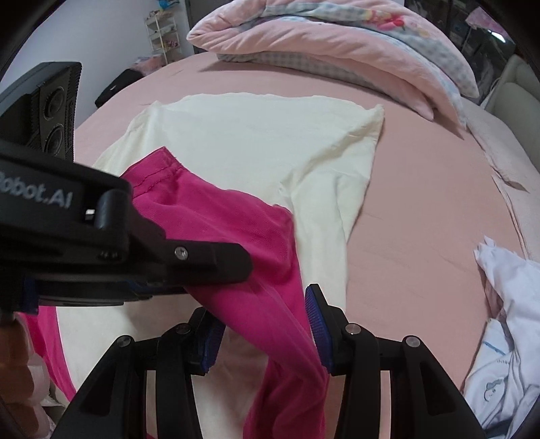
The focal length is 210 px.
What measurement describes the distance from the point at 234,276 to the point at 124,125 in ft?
1.80

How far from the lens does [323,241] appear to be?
18.5 cm

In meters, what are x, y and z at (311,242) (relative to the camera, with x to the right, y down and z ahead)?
(0.039, 0.012, 0.185)

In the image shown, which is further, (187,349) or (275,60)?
(275,60)

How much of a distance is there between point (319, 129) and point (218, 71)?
0.55 m

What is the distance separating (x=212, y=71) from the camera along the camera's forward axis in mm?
565

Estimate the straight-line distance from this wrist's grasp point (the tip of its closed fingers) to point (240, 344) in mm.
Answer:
58

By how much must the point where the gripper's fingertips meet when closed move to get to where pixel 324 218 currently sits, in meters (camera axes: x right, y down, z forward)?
(0.054, -0.048, 0.069)

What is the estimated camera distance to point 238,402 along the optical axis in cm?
11.6

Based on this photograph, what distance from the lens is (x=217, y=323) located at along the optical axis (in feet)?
0.28

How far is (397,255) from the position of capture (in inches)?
7.08

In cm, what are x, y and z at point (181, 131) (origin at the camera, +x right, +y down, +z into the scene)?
(-15.2, -17.2, 30.9)

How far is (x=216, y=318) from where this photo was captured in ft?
0.28

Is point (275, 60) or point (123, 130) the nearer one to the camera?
point (123, 130)

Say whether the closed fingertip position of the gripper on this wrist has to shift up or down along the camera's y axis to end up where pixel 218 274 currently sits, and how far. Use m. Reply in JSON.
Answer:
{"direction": "up", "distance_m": 0.021}

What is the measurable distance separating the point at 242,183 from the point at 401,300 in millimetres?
209

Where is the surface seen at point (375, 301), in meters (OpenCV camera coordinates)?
(0.095, 0.064, 0.158)

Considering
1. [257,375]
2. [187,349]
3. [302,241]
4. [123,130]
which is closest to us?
[187,349]

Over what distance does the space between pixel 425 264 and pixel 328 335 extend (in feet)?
0.57

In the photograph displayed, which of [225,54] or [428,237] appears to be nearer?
[428,237]

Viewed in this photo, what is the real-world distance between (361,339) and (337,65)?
64.0 centimetres

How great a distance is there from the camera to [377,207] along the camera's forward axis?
21.2 centimetres

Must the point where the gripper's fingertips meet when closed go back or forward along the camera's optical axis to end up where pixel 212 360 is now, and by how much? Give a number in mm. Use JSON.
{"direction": "back", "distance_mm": 61}

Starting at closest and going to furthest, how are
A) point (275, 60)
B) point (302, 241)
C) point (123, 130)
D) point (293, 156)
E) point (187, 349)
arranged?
point (187, 349) → point (302, 241) → point (293, 156) → point (123, 130) → point (275, 60)

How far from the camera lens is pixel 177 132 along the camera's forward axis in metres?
0.31

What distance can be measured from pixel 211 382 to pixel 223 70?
830mm

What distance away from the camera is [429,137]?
31.0 cm
